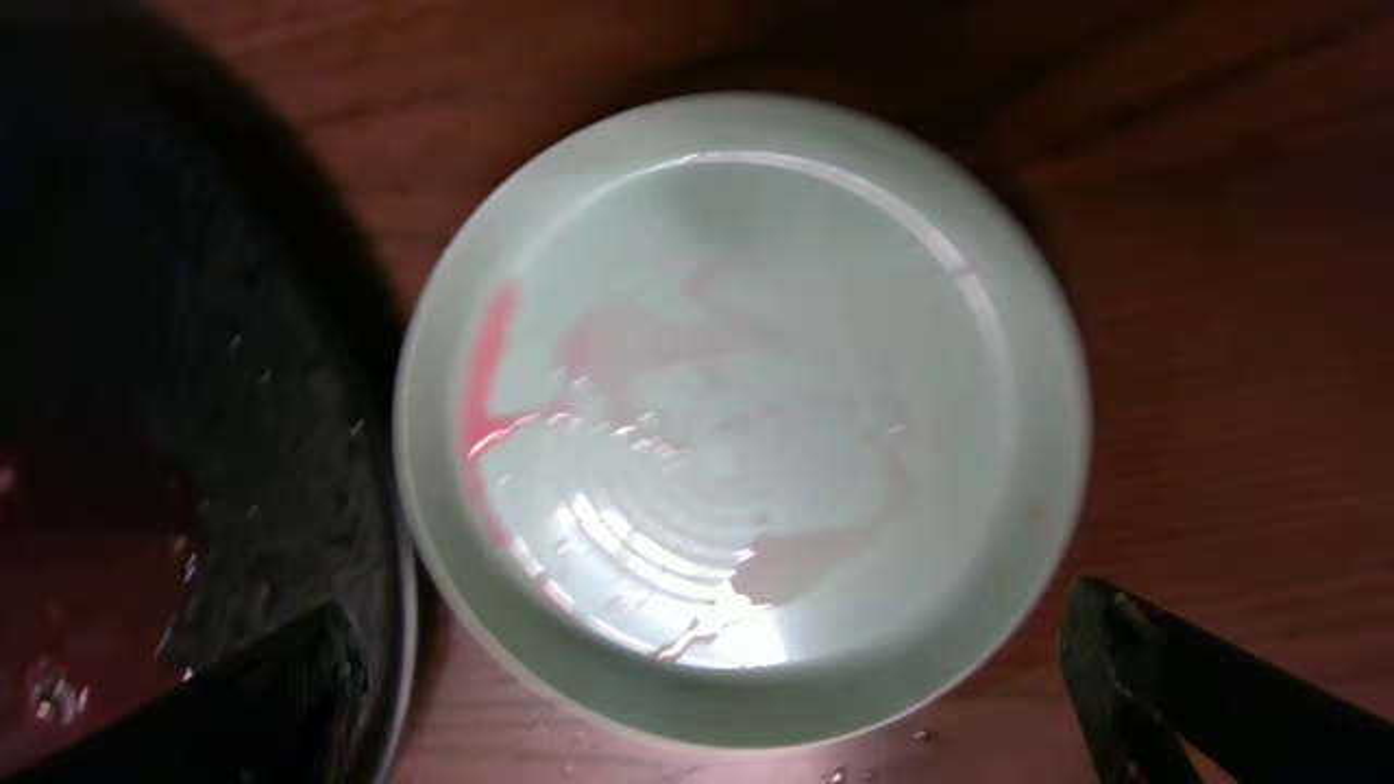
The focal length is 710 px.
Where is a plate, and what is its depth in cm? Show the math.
Pixel: (743, 406)
Opposite edges: (397, 420), (1085, 420)
Size in the image = 1085 − 397 = 688 px
Actual size ≈ 19.5 cm
Distance from the camera = focal length × actual size / size in the image = 710 × 19.5 / 688 = 20.1 cm
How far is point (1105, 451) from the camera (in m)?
0.212
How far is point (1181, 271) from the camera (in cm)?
20.1
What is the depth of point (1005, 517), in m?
0.209
